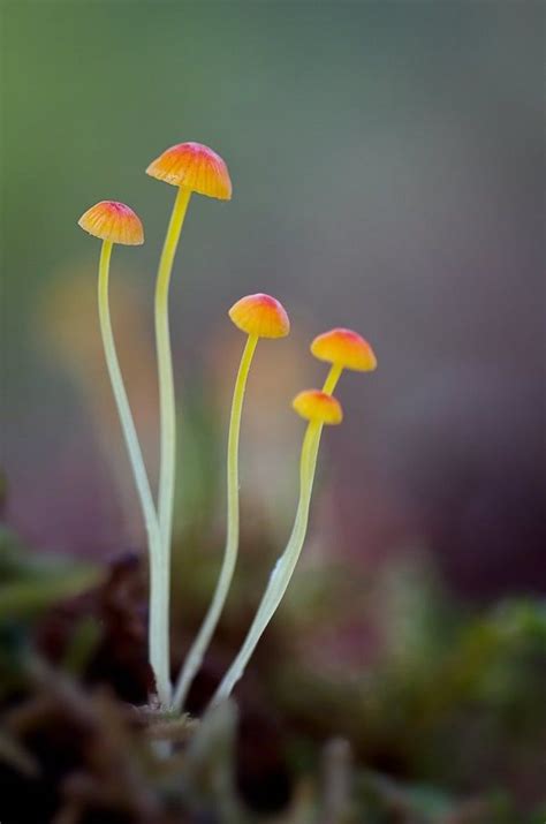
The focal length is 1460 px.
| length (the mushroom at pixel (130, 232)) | 2.0 inches |
